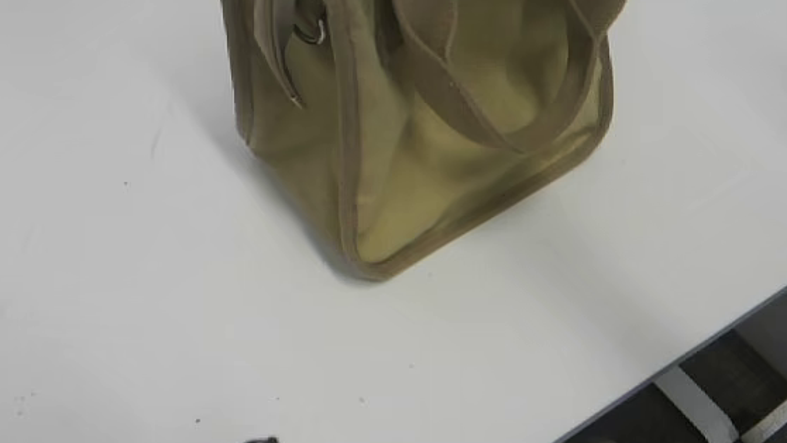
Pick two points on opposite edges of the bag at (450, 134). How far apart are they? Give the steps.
Real size ~ 22.9 cm
Edges: (241, 134), (602, 134)
Size in the image = 602 - 241 = 361 px
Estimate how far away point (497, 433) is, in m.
0.37
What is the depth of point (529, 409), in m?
0.38
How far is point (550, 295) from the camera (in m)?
0.42
